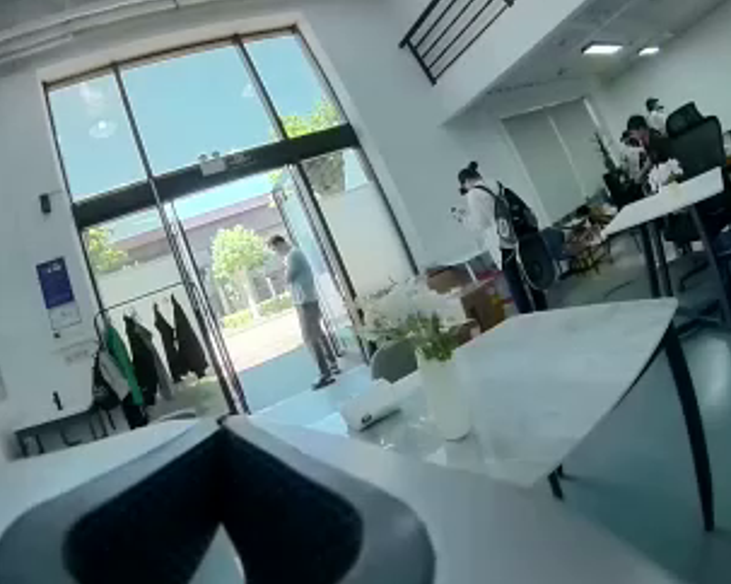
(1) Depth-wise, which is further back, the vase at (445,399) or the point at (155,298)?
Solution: The point at (155,298) is the farther one.
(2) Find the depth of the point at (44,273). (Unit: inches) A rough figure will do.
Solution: I'd say 99 in.
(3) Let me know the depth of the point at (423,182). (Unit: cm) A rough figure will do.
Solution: 460 cm, roughly.
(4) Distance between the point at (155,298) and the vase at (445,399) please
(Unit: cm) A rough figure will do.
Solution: Just about 326 cm.
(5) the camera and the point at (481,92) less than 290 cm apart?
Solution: No.
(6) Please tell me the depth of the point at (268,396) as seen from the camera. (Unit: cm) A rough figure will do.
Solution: About 391 cm from the camera.
